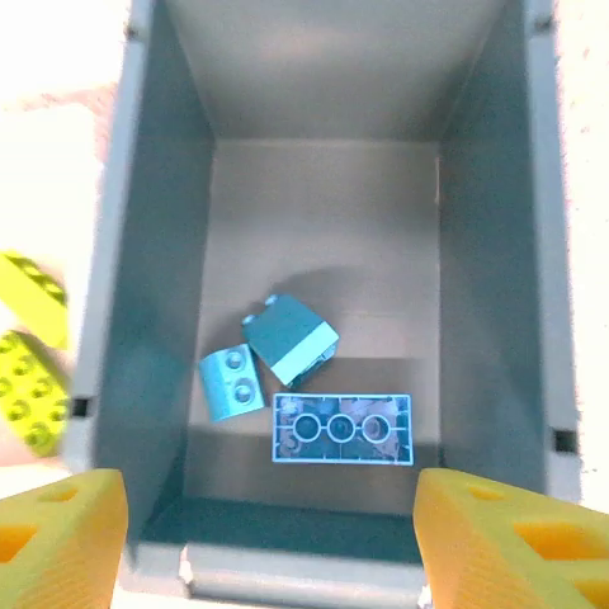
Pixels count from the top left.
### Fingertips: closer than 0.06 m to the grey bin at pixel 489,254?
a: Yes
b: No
b

